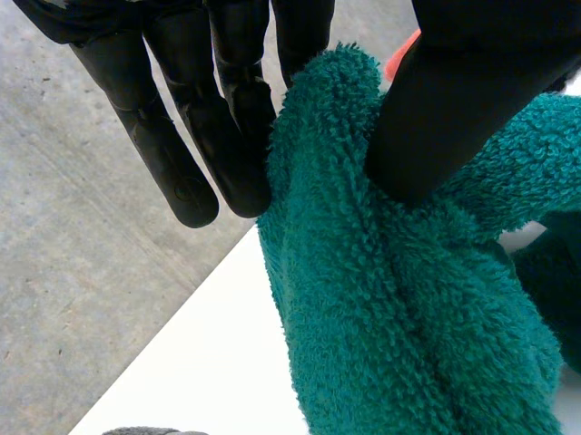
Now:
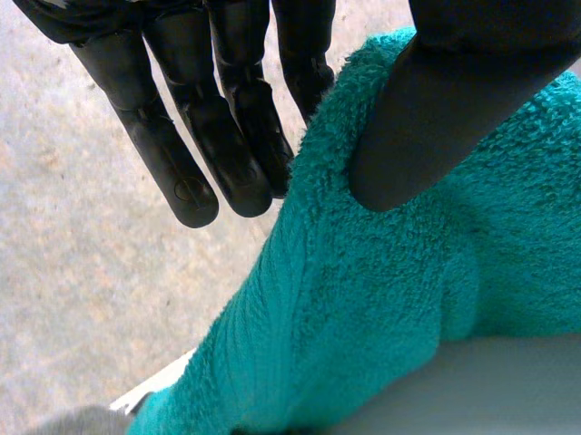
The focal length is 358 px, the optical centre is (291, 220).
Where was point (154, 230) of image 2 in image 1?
[16, 276]
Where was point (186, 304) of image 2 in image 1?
[84, 345]
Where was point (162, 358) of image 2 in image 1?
[72, 412]
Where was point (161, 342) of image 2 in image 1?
[64, 396]
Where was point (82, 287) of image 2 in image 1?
out of view
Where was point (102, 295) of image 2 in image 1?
out of view
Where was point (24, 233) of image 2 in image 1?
out of view
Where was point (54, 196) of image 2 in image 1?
out of view
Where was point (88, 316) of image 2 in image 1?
out of view
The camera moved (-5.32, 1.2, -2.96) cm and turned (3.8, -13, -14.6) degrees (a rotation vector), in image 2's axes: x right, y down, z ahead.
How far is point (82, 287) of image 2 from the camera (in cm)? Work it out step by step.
Same point in image 1: out of view, so can't triangulate
Estimated depth ≈ 59.4 cm
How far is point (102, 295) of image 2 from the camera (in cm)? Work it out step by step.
Same point in image 1: out of view, so can't triangulate
Estimated depth ≈ 60.5 cm
